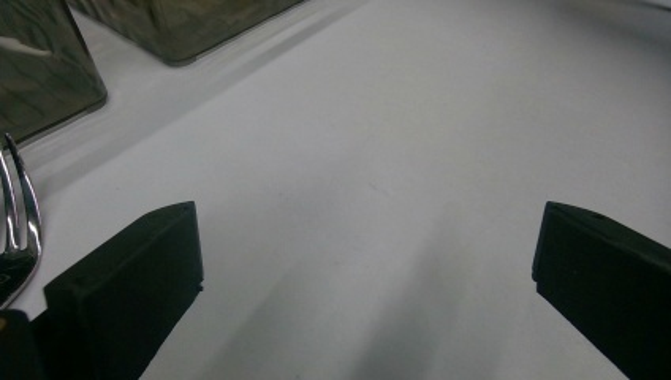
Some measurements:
Operator: Depth reading at the fork at x=19, y=230, in cm? Tell me briefly.
Robot: Looks like 13 cm.
Operator: Say whether the point at x=162, y=228 is located less than 4 cm from the camera that shot this. (Y/N)
Robot: N
Operator: Report the depth value at the point at x=527, y=342. [cm] Tell me briefly.
Robot: 13 cm.
Operator: Estimate the distance that separates the fork at x=19, y=230 and the point at x=162, y=228. [cm] Tell me briefly.
Robot: Best guess: 10 cm.
Operator: Is the point at x=442, y=298 further back in the scene than the point at x=143, y=54? (Y/N)
Robot: N
Operator: distance camera the point at x=32, y=119
[cm] Tell me briefly.
Robot: Around 15 cm.
Operator: For this image, determine the depth of the point at x=310, y=41. [cm] Tell me briefly.
Robot: It's roughly 22 cm from the lens.
